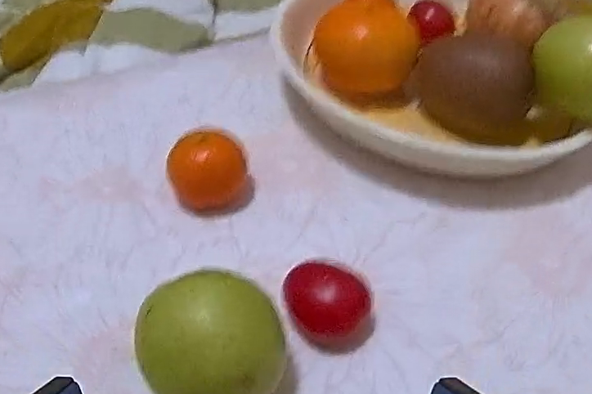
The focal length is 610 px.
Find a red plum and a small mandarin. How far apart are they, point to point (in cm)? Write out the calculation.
Red plum: pixel (325, 303), depth: about 22.6 cm
Small mandarin: pixel (207, 170), depth: about 26.8 cm
Gap in the image plane: about 7.2 cm
Depth gap = 26.8 - 22.6 = 4.2 cm
Straight-line distance = sqrt(gap in the image plane^2 + depth gap^2) = sqrt(7.2^2 + 4.2^2) = 8.3 cm
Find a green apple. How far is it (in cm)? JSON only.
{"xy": [209, 344], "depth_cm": 19.0}
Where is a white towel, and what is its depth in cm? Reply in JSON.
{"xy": [489, 328], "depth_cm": 23.9}
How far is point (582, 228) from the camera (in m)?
0.270
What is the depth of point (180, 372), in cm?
19.1
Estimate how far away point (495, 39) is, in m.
0.282
